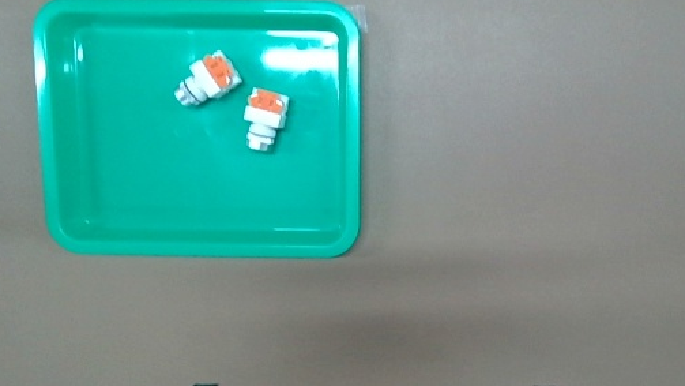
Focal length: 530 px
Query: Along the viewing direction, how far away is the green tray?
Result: Around 576mm
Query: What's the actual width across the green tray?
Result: Around 333mm
